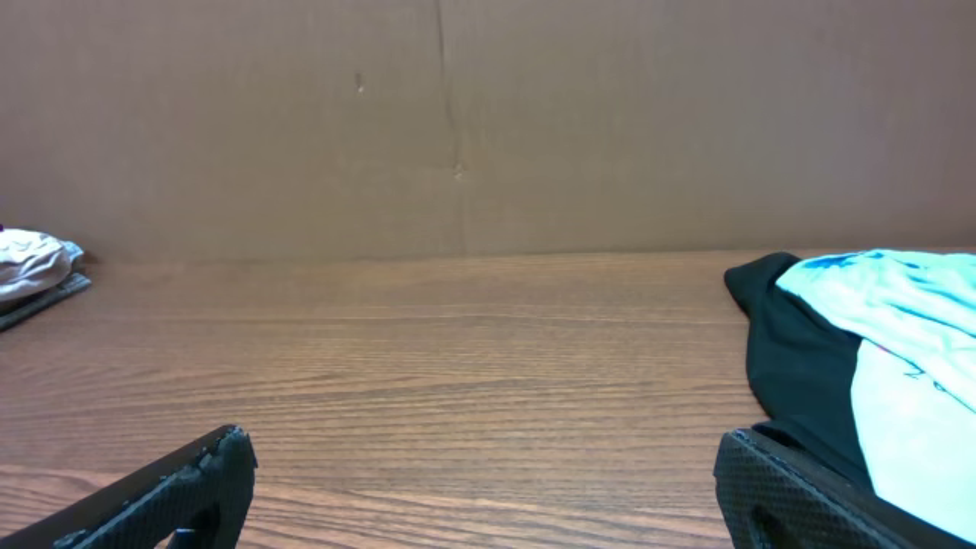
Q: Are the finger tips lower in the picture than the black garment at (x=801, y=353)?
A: yes
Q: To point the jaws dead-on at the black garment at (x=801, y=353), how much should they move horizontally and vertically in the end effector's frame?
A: right 0.248 m, then down 0.147 m
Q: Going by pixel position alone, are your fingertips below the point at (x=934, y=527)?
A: no
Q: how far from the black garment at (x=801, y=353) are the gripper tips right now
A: 0.384 m
